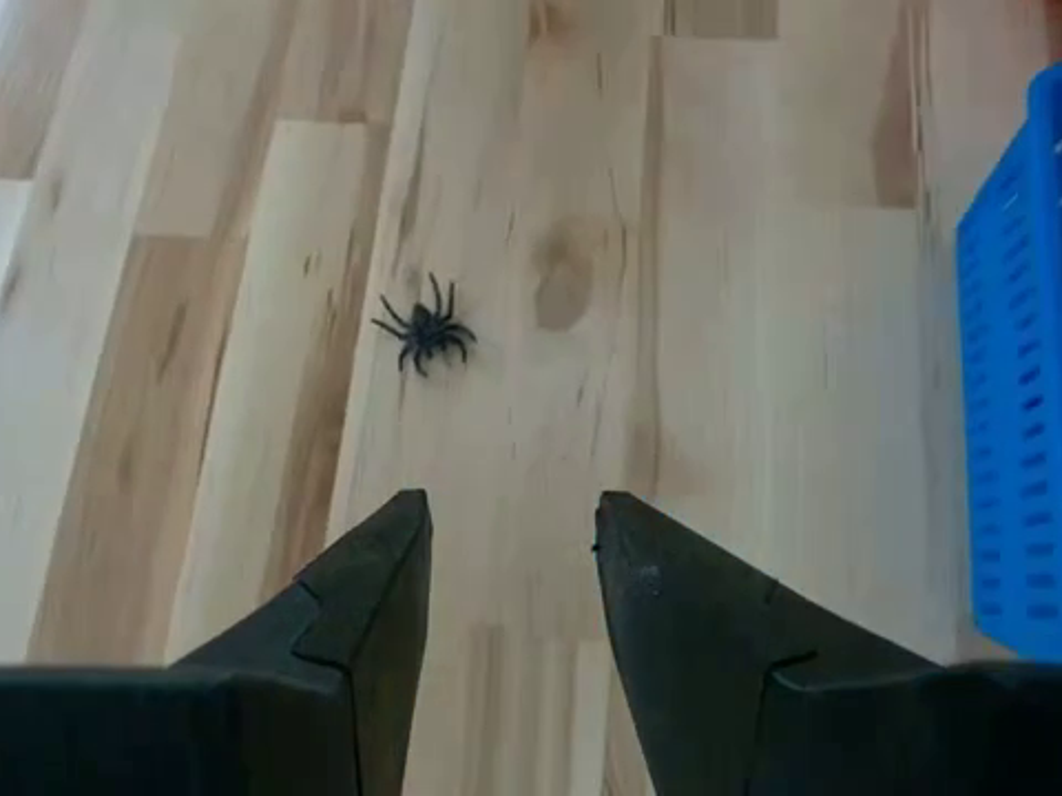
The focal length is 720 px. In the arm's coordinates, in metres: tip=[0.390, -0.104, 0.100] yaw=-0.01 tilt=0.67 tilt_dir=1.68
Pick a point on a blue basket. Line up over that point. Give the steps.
Blue basket: pixel (1058, 228)
Going straight down, the gripper lands at: (525, 580)
Gap right in the image: about 0.128 m
Gap up in the image: about 0.075 m
Image right, in the arm's axes = (cos(yaw), sin(yaw)) = (cos(-0.01), sin(-0.01)) = (1.000, -0.010)
Image up, in the arm's axes = (-sin(yaw), cos(yaw)) = (0.010, 1.000)
Move = gap right * image right + gap up * image up = 0.128 * (1.000, -0.010) + 0.075 * (0.010, 1.000) = (0.129, 0.074) m
Target = tip + move = (0.390, -0.104) + (0.129, 0.074) = (0.519, -0.030) m
Length of the move = sqrt(0.129^2 + 0.074^2) = 0.149 m
Lined up already (within 0.02 m)? 0.149 >= 0.02, so no
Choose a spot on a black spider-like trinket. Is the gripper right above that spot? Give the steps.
Black spider-like trinket: pixel (430, 332)
Going straight down, the gripper lands at: (525, 580)
Gap right in the image: about -0.028 m
Gap up in the image: about 0.078 m
Image right, in the arm's axes = (cos(yaw), sin(yaw)) = (cos(-0.01), sin(-0.01)) = (1.000, -0.010)
Image up, in the arm's axes = (-sin(yaw), cos(yaw)) = (0.010, 1.000)
Move = gap right * image right + gap up * image up = -0.028 * (1.000, -0.010) + 0.078 * (0.010, 1.000) = (-0.027, 0.078) m
Target = tip + move = (0.390, -0.104) + (-0.027, 0.078) = (0.363, -0.026) m
Length of the move = sqrt((-0.027)^2 + 0.078^2) = 0.083 m
Lined up (within 0.02 m)? 0.083 >= 0.02, so no
